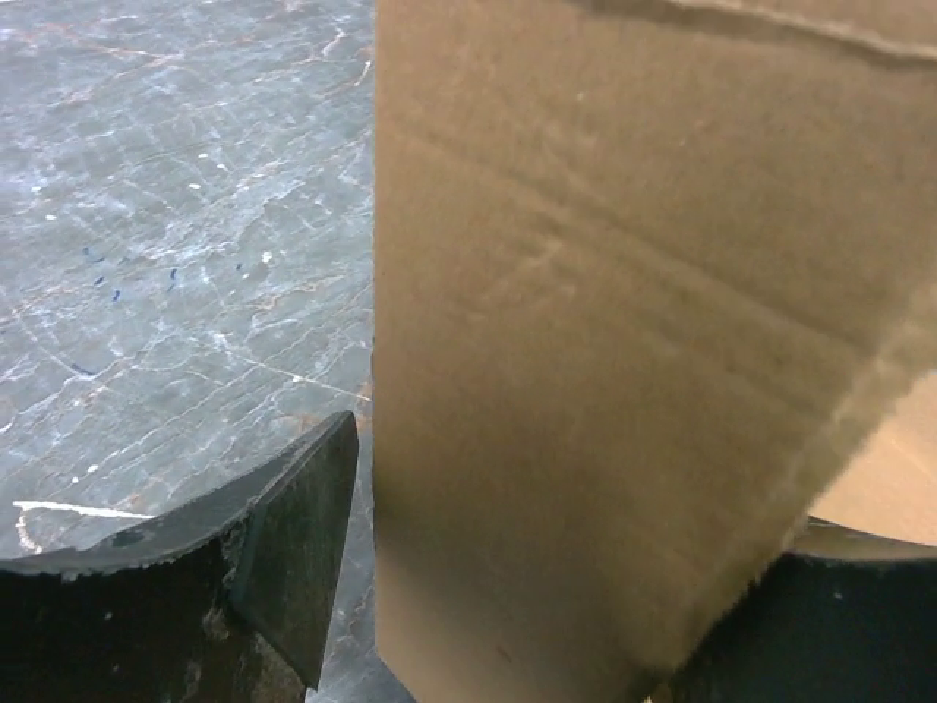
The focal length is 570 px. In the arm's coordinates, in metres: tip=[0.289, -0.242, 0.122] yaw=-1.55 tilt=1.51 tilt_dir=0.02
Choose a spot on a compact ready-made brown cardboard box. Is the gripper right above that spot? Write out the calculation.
Compact ready-made brown cardboard box: pixel (655, 211)
Going straight down, the gripper lands at: (435, 549)
Error right in the picture ≈ 0.006 m
Error up in the picture ≈ -0.028 m (measured parallel to the ground, though from here the point appears above the landing spot)
Picture right, in the arm's axes = (cos(yaw), sin(yaw)) = (cos(-1.55), sin(-1.55)) = (0.021, -1.000)
Picture up, in the arm's axes = (-sin(yaw), cos(yaw)) = (1.000, 0.021)
Move = error right × picture right + error up × picture up = 0.006 × (0.021, -1.000) + (-0.028) × (1.000, 0.021) = (-0.028, -0.007) m
New position = tip + move = (0.289, -0.242) + (-0.028, -0.007) = (0.261, -0.249) m
Length of the move = √((-0.028)² + (-0.007)²) = 0.029 m
Lined up (within 0.02 m)? 0.029 ≥ 0.02, so no
